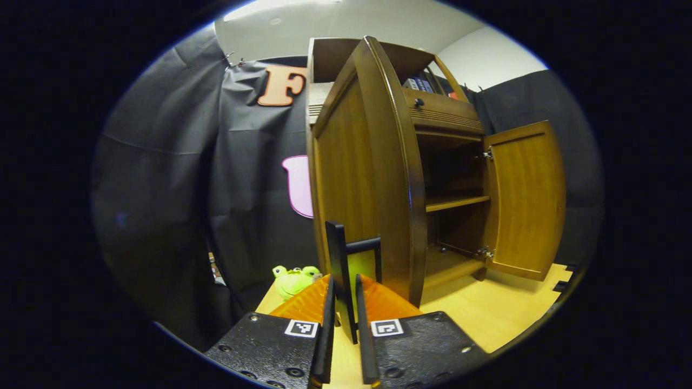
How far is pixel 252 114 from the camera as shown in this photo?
0.58 meters

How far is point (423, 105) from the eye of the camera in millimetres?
358

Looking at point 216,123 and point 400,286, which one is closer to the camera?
point 400,286

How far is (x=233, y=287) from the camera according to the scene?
49.3 centimetres

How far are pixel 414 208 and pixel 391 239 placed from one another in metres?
0.03

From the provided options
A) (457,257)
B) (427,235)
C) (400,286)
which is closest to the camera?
(400,286)

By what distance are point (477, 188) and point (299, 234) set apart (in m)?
0.72

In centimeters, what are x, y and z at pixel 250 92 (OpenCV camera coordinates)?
(-43.6, -55.5, 56.4)

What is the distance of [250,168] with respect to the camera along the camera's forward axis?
22.85 inches

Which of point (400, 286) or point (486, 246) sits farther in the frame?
point (486, 246)

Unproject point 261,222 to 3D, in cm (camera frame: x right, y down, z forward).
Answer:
(-32.9, 11.0, 62.7)

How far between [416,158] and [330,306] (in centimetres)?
11.8

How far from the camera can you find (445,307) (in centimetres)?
36.6

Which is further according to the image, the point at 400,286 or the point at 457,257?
the point at 457,257

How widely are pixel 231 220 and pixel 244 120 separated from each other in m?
0.46

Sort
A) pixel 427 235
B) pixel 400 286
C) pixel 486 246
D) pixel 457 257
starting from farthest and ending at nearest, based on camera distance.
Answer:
1. pixel 427 235
2. pixel 457 257
3. pixel 486 246
4. pixel 400 286

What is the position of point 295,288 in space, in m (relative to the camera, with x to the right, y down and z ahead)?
(-0.134, 0.281, 0.397)

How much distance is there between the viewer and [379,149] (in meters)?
0.12

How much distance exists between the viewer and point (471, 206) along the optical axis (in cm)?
51.8

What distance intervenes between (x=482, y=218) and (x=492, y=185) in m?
0.14

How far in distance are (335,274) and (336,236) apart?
0.123 ft

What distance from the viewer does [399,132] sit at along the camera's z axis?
102 millimetres

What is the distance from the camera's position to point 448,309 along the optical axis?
0.35 meters
